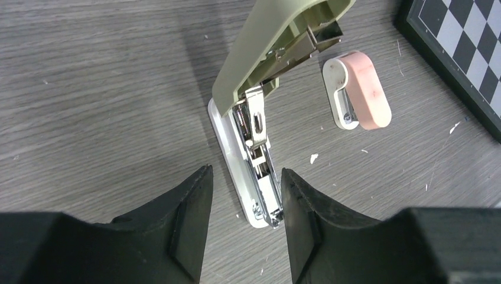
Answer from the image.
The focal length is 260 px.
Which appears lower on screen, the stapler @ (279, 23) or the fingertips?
The fingertips.

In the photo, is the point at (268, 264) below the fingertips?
Yes.

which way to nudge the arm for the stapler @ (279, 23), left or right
Right.

